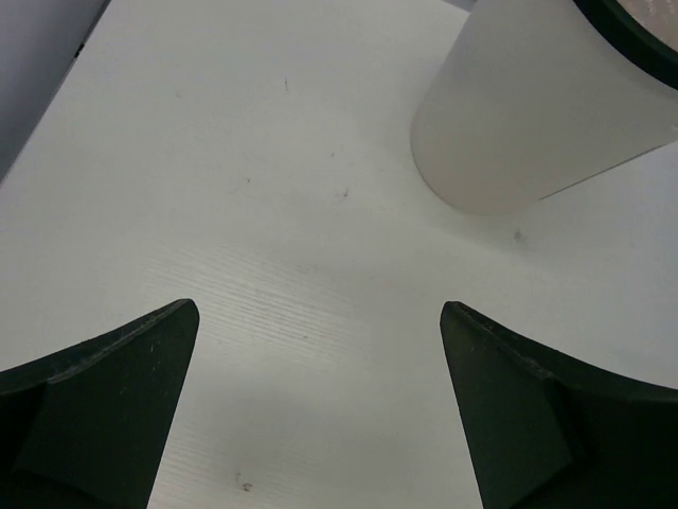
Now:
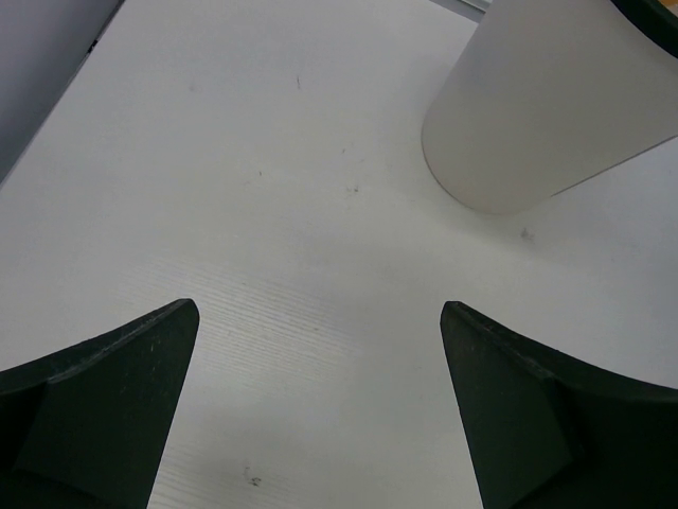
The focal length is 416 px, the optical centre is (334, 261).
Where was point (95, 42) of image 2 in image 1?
[82, 47]
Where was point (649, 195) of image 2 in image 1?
[648, 193]
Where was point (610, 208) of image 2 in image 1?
[607, 207]
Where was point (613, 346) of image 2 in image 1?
[605, 348]
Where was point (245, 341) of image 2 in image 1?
[235, 350]
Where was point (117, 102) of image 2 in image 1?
[104, 110]
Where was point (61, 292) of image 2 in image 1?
[54, 304]
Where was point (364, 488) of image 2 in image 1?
[353, 491]
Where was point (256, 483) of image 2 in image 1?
[247, 488]
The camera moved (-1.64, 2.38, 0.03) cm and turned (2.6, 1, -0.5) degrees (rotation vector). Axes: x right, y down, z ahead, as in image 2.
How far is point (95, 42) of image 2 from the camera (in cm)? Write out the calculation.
Same point in image 1: (82, 47)
Lens distortion: small
Without the rotation = (82, 47) rotated by (-2.6, -1, 0.5) degrees = (79, 66)
Shift in y = 66 - 42 = 24 px
Pixels from centre = 66 - 261 = -195 px
Depth = (focal length * move down - pixels from centre * move ahead) / shift = (416 * 2.38 - (-195) * 0.03) / 24 = (990.08 - (-5.85)) / 24 = 995.93 / 24 = 41.5 cm
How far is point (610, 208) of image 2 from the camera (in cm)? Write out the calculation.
Same point in image 1: (607, 207)
Lens distortion: small
Without the rotation = (607, 207) rotated by (-2.6, -1, 0.5) degrees = (596, 229)
Shift in y = 229 - 208 = 21 px
Pixels from centre = 229 - 261 = -32 px
Depth = (focal length * move down - pixels from centre * move ahead) / shift = (416 * 2.38 - (-32) * 0.03) / 21 = (990.08 - (-0.96)) / 21 = 991.04 / 21 = 47.2 cm
